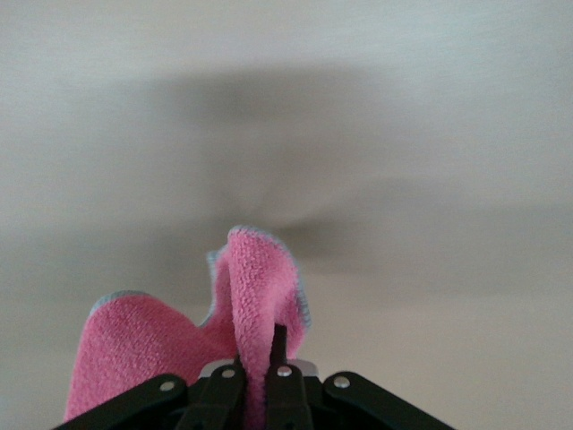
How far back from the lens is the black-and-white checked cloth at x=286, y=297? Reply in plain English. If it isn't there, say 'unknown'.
unknown
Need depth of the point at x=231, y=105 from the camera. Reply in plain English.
Maybe 9.0 inches.
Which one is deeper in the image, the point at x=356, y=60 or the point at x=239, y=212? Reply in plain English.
Farther: the point at x=239, y=212
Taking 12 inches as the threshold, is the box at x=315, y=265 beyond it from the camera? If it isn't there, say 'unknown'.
unknown
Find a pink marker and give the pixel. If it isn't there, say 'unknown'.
unknown
